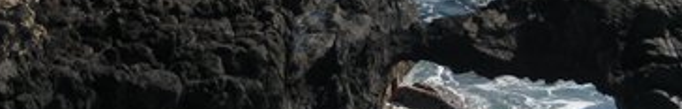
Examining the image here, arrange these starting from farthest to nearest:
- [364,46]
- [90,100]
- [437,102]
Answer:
[437,102]
[364,46]
[90,100]

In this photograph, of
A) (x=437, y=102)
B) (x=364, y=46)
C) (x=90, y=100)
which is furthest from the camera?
(x=437, y=102)

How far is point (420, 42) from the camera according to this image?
1048 inches

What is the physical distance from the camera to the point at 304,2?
2377cm

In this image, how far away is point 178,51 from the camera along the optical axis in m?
21.3

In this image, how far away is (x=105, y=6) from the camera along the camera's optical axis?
21939mm

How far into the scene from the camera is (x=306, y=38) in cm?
2339

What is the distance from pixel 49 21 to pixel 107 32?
2.41 feet

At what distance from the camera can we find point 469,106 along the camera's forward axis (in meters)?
33.1

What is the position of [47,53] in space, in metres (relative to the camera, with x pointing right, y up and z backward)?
(-3.02, 0.01, -20.57)

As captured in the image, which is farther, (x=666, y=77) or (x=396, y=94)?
(x=396, y=94)

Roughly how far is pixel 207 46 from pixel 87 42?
50.7 inches

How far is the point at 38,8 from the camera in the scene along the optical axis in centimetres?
2095

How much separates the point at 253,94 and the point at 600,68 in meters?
7.27

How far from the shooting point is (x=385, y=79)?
26586 millimetres

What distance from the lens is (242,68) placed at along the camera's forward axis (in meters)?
21.7

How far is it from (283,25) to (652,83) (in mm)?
6292

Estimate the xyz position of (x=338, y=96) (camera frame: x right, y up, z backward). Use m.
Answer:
(-0.03, -0.52, -24.49)

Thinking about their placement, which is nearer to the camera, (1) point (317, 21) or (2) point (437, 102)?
(1) point (317, 21)

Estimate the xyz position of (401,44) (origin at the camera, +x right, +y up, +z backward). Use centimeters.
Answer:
(81, 14, -2637)

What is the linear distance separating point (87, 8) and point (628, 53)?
855 centimetres

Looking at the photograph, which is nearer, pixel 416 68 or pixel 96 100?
pixel 96 100

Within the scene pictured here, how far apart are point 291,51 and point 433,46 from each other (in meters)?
4.23
